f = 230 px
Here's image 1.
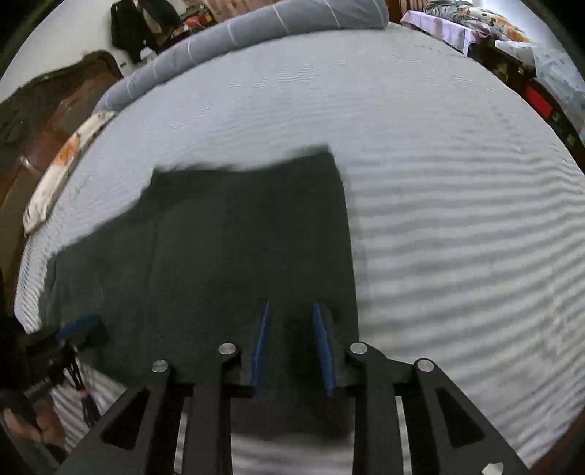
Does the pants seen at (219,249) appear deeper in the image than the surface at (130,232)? no
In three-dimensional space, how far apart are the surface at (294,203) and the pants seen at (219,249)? The surface at (294,203) and the pants seen at (219,249) sit about 7.1 centimetres from each other.
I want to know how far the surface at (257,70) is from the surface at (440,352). The distance separating the surface at (257,70) and the surface at (440,352) is roughly 57.7 centimetres.
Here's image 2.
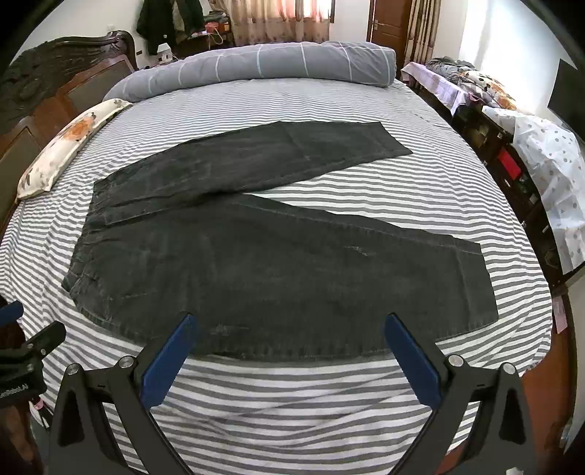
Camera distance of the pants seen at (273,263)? Looking through the camera, the pants seen at (273,263) is about 30.2 centimetres away.
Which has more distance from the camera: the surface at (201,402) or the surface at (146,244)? Comparing the surface at (201,402) and the surface at (146,244), the more distant object is the surface at (146,244).
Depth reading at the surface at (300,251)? The surface at (300,251) is at a depth of 31.1 centimetres.
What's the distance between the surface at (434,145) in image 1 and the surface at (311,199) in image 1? The distance separating the surface at (434,145) in image 1 and the surface at (311,199) in image 1 is roughly 15.3 centimetres.
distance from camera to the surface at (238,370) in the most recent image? From the lens, the surface at (238,370) in the most recent image is about 24.0 centimetres away.
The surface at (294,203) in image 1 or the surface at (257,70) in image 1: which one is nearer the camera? In the depth comparison of the surface at (294,203) in image 1 and the surface at (257,70) in image 1, the closer one is the surface at (294,203) in image 1.
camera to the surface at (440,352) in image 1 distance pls The surface at (440,352) in image 1 has a depth from the camera of 11.5 centimetres.
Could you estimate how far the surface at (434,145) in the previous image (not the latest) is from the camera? From the lens, the surface at (434,145) in the previous image (not the latest) is about 18.5 centimetres away.
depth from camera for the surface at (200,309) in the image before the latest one From the lens, the surface at (200,309) in the image before the latest one is about 15.7 centimetres away.
